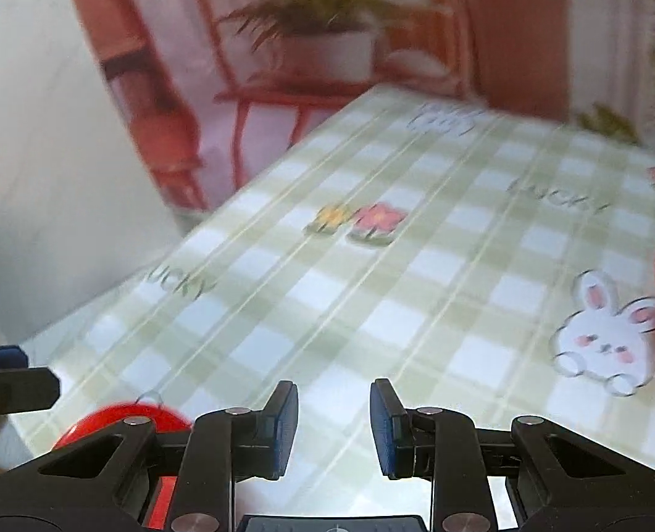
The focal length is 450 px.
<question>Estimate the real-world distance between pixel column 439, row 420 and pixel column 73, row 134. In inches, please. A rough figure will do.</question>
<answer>Straight line: 44 inches.</answer>
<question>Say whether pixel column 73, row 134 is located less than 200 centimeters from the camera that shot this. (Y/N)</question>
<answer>Y</answer>
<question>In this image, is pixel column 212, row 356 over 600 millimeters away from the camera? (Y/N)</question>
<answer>N</answer>
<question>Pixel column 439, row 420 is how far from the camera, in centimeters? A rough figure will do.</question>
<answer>Depth: 9 centimeters.</answer>
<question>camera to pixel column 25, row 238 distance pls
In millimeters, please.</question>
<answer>Pixel column 25, row 238 sits about 1013 millimeters away.</answer>
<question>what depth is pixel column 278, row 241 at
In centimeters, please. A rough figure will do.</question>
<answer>Somewhere near 39 centimeters.</answer>
